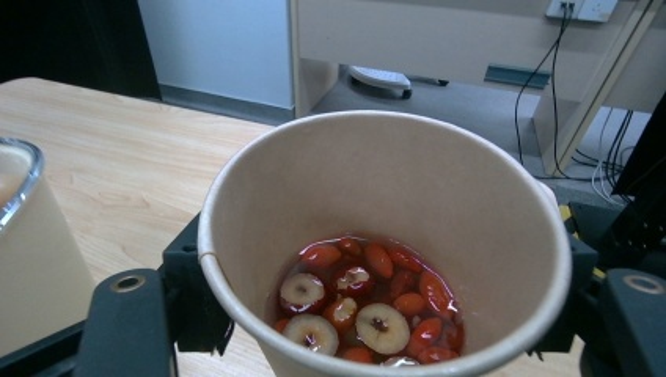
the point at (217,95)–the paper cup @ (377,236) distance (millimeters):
1789
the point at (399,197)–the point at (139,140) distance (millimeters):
404
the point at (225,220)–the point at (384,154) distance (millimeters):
59
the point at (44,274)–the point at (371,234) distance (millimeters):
160
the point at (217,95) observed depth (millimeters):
1748
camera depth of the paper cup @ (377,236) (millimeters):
140
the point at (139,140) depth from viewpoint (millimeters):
423
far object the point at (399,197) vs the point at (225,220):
point at (399,197)
